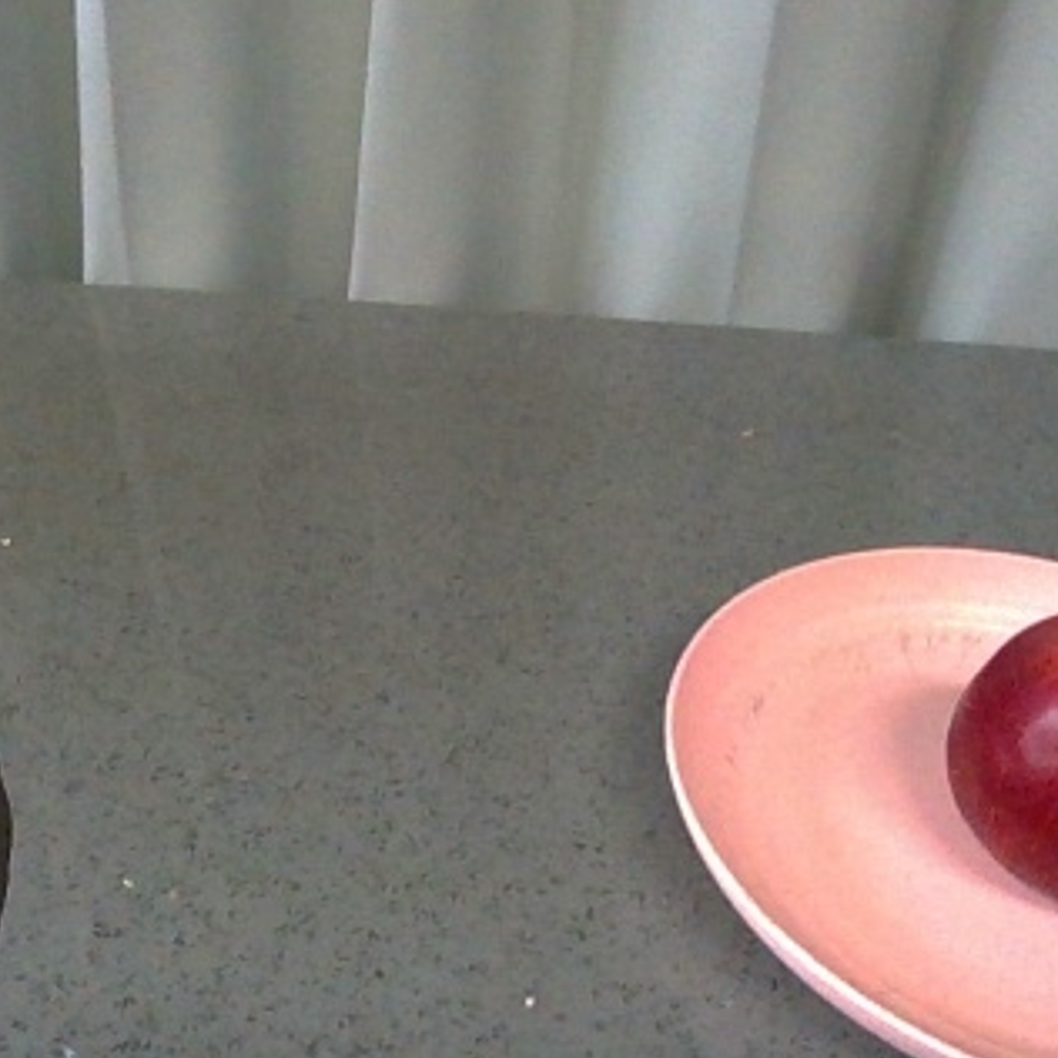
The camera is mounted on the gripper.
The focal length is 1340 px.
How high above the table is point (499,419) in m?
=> 0.000 m
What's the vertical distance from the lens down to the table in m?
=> 0.294 m
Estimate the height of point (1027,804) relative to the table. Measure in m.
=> 0.039 m
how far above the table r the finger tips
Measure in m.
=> 0.222 m
